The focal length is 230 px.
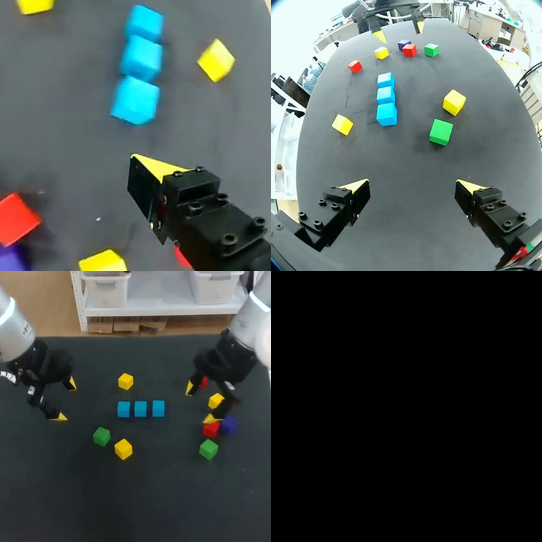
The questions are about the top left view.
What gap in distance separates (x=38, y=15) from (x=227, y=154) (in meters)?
0.269

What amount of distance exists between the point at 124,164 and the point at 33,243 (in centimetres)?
10.6

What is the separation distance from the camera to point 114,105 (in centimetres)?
21.2

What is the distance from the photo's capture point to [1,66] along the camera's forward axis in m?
0.179

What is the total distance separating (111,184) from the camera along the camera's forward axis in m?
0.202

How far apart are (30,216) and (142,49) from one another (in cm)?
17.2

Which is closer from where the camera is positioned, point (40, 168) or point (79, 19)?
point (40, 168)

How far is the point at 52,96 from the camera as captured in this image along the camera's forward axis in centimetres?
19.4

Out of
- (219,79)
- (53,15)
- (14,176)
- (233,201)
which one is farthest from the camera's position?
(219,79)

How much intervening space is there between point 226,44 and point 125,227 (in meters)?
0.274

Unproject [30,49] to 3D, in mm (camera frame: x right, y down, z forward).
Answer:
(-100, -83, 193)

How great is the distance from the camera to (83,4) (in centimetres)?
22.8

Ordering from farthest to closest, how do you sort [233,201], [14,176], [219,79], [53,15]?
[219,79] → [233,201] → [53,15] → [14,176]

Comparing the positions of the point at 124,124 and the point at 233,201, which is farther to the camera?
the point at 233,201

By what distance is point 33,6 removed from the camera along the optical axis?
192 millimetres

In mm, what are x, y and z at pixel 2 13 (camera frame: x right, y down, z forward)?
(-136, -128, 187)

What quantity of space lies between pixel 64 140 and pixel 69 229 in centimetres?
7.9

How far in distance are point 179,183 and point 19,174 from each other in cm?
14.2

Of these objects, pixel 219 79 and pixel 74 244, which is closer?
pixel 74 244

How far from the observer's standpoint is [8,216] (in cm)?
13.7

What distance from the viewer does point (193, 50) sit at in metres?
0.275

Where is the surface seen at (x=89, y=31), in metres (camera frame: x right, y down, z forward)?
(-0.046, -0.110, 0.223)

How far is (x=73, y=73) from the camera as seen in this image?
206 mm
